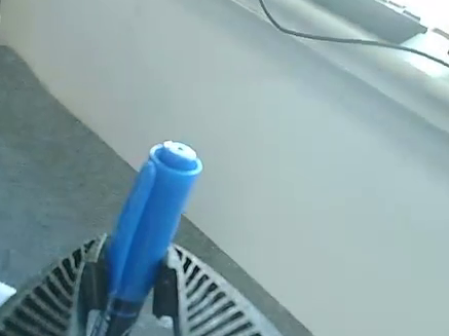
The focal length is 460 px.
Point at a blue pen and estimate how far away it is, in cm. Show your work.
Pixel: (149, 220)
Opposite edges: (107, 266), (152, 285)
Apparent size = sqrt((152 - 107)^2 + (285 - 266)^2) = 49 px
Actual size: about 1.3 cm
Depth = focal length * actual size / apparent size = 460 * 1.3 / 49 = 12.2 cm
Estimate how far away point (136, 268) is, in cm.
11.8
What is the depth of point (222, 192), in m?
0.504
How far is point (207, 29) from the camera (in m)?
0.461
